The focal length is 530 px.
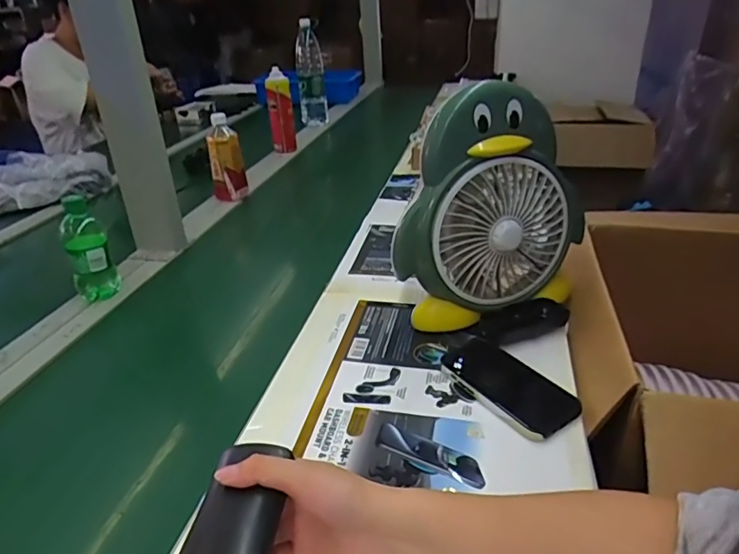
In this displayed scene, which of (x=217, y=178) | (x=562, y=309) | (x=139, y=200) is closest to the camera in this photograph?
(x=562, y=309)

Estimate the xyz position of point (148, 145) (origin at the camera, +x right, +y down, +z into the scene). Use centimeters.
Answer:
(-36.8, -21.8, 88.8)

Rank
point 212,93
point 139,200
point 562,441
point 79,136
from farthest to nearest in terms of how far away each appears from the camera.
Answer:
point 212,93 > point 79,136 > point 139,200 > point 562,441

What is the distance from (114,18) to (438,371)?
2.279 ft

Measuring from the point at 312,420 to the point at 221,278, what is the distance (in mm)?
754

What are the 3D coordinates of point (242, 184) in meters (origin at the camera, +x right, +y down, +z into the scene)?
(-0.286, -0.209, 1.205)

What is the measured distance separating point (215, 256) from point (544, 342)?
80.0cm

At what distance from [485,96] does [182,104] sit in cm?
171.8

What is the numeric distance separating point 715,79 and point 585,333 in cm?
225.1

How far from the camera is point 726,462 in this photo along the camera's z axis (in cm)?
46.6

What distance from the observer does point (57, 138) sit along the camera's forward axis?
201.8 centimetres

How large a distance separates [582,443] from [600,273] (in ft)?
0.785

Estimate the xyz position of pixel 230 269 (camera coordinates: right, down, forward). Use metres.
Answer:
(-0.343, -0.020, 1.323)

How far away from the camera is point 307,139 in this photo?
1.761 m

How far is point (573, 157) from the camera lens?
2.146 m

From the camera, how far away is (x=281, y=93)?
1.489 meters

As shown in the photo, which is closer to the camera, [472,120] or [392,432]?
[392,432]

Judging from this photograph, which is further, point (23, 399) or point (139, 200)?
point (139, 200)

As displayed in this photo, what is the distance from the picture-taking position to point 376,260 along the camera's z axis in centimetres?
89.4

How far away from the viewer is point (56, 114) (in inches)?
76.20

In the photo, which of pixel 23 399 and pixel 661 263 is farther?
pixel 661 263

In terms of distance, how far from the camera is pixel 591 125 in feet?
7.308

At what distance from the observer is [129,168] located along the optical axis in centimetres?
91.0
